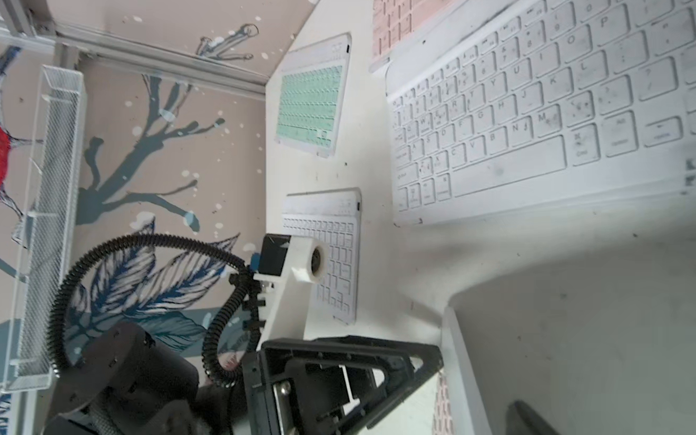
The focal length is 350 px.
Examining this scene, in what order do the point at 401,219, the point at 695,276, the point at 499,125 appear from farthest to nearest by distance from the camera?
the point at 401,219, the point at 499,125, the point at 695,276

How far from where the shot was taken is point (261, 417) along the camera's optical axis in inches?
7.28

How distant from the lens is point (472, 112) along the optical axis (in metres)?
0.27

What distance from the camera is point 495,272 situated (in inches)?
10.05

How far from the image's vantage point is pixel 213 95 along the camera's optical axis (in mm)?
774

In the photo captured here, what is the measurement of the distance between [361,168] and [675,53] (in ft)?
0.94

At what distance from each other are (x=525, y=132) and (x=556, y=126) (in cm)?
2.0

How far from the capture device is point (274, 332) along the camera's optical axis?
0.817 feet

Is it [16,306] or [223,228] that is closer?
[16,306]

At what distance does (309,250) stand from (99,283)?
0.56m

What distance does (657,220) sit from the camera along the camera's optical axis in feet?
0.58

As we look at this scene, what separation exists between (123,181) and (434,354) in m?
0.65

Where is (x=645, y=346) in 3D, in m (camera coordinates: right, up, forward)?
(0.149, -0.061, 0.179)

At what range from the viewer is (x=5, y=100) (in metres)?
0.59

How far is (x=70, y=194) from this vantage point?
583 mm

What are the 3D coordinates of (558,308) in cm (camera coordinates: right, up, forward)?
(12.8, -5.2, 21.7)

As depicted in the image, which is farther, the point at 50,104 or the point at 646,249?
the point at 50,104

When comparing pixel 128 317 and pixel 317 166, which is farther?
pixel 128 317

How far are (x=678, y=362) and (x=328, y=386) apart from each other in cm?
17.5

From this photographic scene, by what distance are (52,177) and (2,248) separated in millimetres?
130

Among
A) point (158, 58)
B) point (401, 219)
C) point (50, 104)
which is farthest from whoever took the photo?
point (158, 58)

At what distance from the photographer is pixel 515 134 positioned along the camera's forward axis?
234mm

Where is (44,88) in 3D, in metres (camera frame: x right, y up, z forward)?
(-0.493, 0.195, 0.571)
